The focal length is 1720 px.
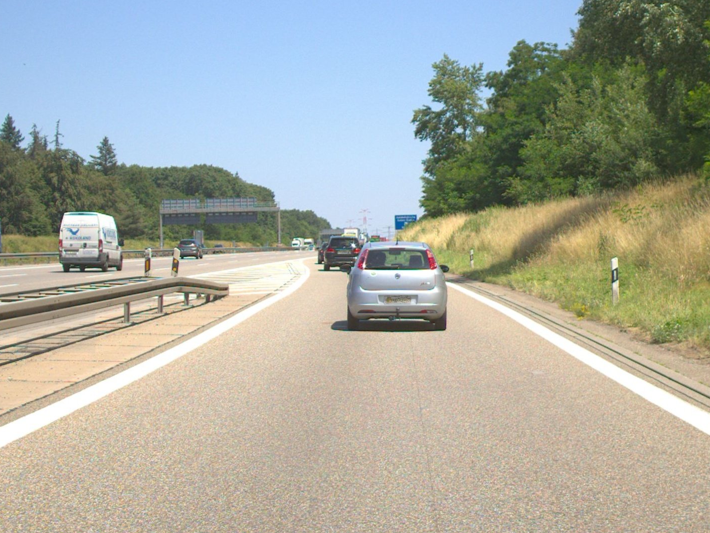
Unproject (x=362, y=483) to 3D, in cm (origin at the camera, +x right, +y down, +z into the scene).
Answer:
(4, 133, 1065)

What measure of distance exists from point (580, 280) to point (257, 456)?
3336cm

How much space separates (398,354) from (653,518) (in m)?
13.0

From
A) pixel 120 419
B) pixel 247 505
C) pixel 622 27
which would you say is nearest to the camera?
pixel 247 505

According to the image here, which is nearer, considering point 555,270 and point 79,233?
point 555,270

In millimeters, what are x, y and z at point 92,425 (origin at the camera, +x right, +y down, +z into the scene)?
(-2102, 1267, 13779)

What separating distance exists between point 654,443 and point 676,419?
6.14ft

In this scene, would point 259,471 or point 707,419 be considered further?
point 707,419

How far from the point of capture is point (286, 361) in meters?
20.7

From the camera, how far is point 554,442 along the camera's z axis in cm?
1275

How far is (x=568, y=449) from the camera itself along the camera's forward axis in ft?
40.5

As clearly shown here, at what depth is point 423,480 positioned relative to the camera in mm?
10716

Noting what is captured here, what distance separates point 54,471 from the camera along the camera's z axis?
11.1 meters

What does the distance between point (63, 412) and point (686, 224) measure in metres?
26.9

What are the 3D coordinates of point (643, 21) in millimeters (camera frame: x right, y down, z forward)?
(10072, -8489, 59937)

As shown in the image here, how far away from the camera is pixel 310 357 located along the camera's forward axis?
2161 centimetres

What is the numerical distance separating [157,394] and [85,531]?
306 inches

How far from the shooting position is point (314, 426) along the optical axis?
1375 cm

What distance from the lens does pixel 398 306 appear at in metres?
26.9

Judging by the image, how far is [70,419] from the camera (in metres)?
14.3

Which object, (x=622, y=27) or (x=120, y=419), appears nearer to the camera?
(x=120, y=419)

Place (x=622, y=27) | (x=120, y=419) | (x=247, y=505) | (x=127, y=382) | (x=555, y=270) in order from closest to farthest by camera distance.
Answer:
(x=247, y=505)
(x=120, y=419)
(x=127, y=382)
(x=555, y=270)
(x=622, y=27)

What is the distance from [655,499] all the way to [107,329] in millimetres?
18221
